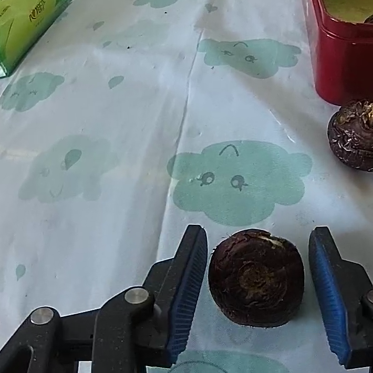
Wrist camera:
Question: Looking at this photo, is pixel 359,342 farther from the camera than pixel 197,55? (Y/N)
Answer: N

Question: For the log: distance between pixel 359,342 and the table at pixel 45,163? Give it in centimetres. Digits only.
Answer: 18.7

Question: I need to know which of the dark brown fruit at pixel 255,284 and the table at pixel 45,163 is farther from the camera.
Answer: table

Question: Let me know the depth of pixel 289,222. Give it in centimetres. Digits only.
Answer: 13.2

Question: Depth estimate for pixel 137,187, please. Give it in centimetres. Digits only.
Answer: 16.2

